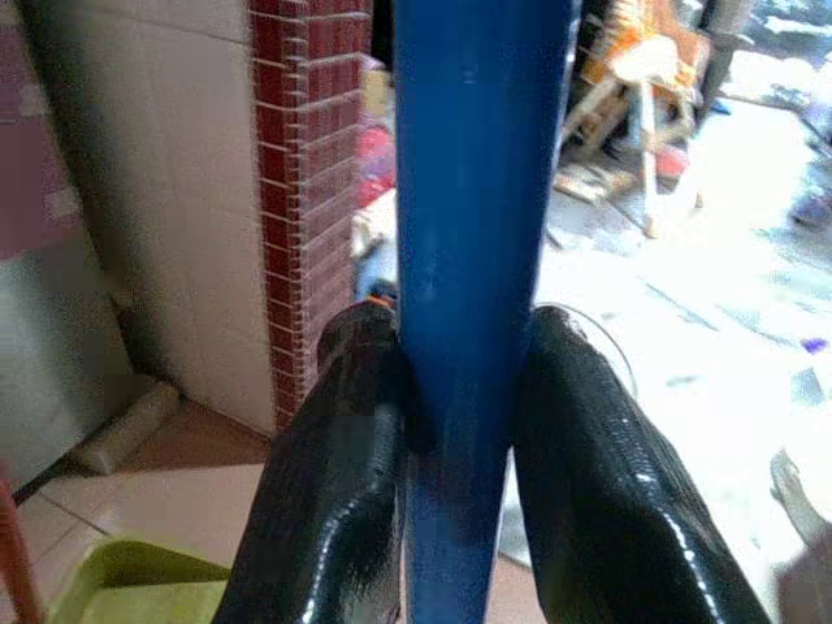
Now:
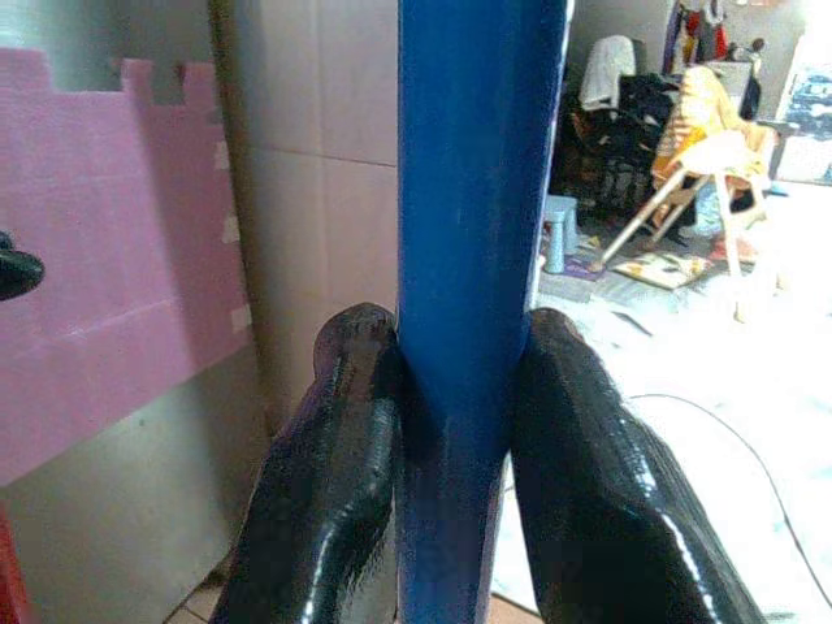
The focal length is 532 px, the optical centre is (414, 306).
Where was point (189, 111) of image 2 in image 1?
out of view
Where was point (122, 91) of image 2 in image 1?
out of view
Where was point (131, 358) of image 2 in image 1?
out of view
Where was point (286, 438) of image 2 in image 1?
on the gripper
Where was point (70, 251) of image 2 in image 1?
out of view
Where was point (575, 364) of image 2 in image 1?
on the gripper
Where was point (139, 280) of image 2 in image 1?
out of view
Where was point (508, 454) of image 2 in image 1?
on the gripper
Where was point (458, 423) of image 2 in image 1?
on the gripper
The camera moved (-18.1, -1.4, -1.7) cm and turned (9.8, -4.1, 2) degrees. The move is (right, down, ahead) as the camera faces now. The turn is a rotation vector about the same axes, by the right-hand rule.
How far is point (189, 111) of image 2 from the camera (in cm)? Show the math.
Same point in image 1: out of view, so can't triangulate
Estimated depth ≈ 68.5 cm
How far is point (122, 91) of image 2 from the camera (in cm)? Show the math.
Same point in image 1: out of view, so can't triangulate
Estimated depth ≈ 59.9 cm
